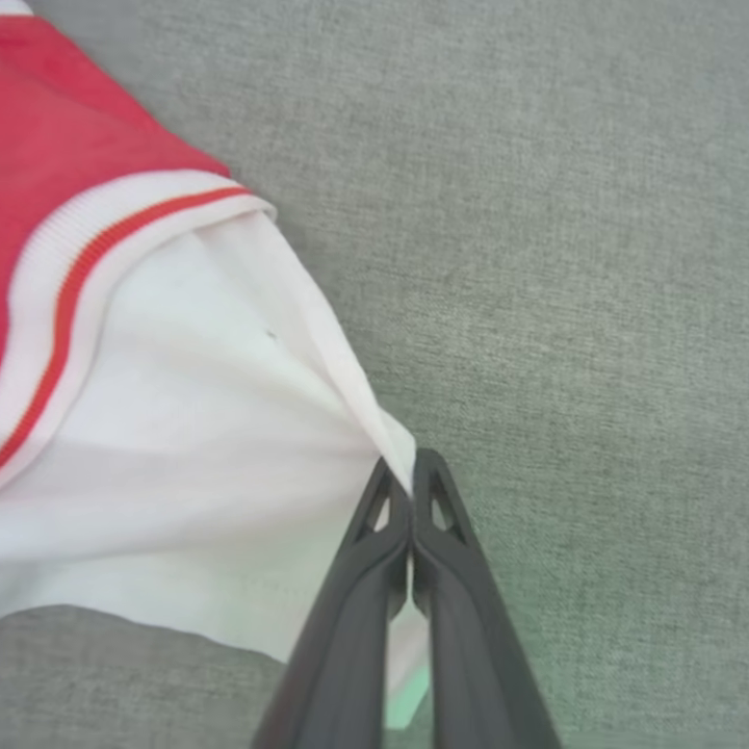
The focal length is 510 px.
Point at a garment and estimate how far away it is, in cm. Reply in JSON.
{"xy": [65, 419], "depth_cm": 11.1}
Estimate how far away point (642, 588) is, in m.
0.139
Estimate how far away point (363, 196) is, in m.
0.146
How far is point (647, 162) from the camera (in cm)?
16.8
